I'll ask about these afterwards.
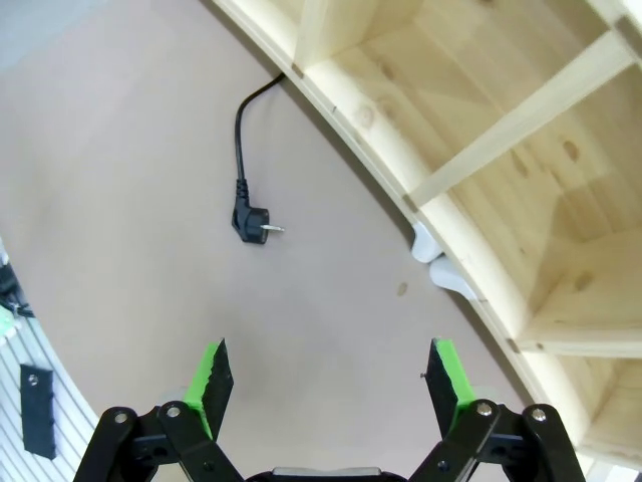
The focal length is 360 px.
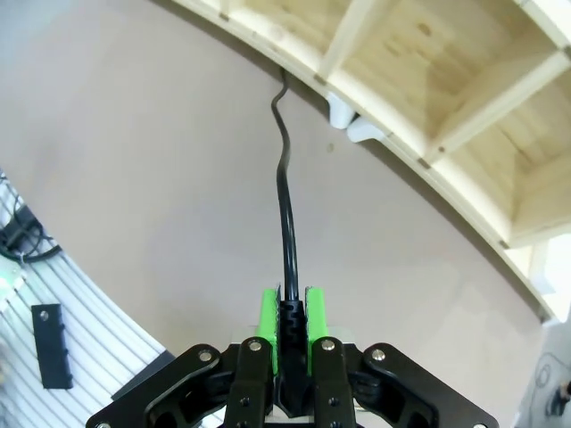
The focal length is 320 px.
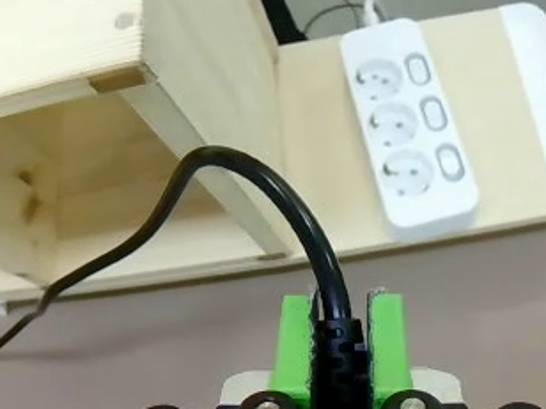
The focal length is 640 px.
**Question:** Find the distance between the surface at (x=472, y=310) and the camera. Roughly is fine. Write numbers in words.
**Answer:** fifty centimetres

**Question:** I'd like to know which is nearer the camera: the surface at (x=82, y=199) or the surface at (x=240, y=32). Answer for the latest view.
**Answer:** the surface at (x=240, y=32)

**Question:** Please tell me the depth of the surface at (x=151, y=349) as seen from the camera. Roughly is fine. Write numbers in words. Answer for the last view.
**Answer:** fifty-five centimetres

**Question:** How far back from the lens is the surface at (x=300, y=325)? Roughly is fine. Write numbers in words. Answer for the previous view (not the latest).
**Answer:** thirteen centimetres

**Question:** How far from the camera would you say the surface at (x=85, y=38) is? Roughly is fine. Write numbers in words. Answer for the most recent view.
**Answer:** twenty-four centimetres

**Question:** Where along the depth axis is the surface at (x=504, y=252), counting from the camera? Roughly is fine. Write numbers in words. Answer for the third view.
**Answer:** fifty-one centimetres

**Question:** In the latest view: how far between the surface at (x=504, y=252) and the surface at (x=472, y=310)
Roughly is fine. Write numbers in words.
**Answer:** six centimetres

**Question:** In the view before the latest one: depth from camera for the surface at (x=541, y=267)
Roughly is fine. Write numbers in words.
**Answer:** forty-two centimetres

